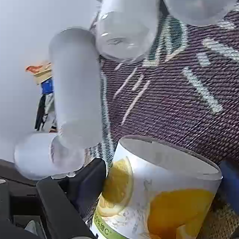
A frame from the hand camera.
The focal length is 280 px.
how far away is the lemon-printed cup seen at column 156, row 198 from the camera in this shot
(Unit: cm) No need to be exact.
~11 centimeters
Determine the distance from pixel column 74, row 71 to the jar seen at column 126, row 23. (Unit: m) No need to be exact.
~0.12 meters
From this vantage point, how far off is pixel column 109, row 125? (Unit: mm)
~330 millimeters
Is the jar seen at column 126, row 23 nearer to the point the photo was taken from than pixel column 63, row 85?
yes
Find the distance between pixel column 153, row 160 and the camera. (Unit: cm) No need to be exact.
~12 centimeters
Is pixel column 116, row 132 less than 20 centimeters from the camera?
no
